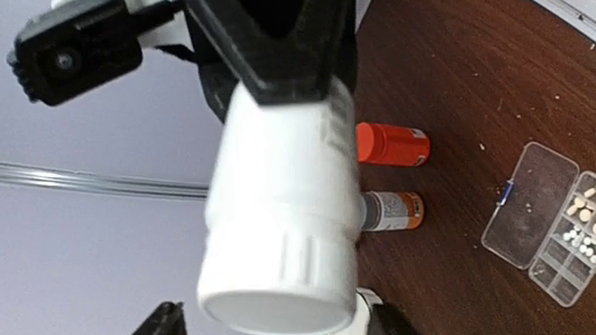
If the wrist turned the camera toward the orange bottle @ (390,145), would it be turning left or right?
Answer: right
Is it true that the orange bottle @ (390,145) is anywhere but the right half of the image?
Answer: no
